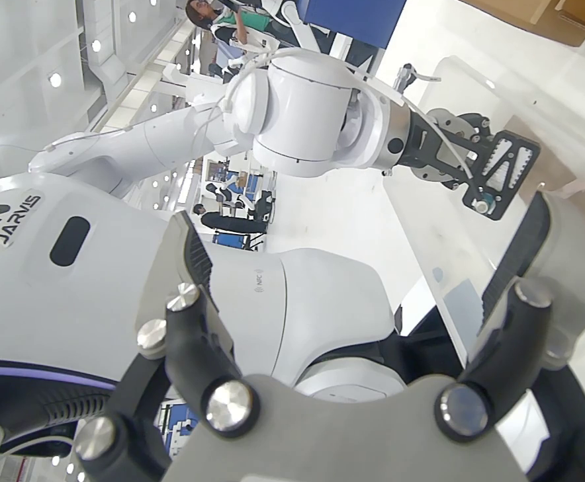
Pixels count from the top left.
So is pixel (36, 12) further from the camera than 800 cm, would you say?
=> nope
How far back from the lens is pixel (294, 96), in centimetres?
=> 24.7 cm
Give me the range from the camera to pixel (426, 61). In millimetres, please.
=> 492 mm
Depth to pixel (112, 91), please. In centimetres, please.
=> 489.4 cm
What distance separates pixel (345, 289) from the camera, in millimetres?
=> 525 mm
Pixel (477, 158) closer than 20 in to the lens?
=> yep
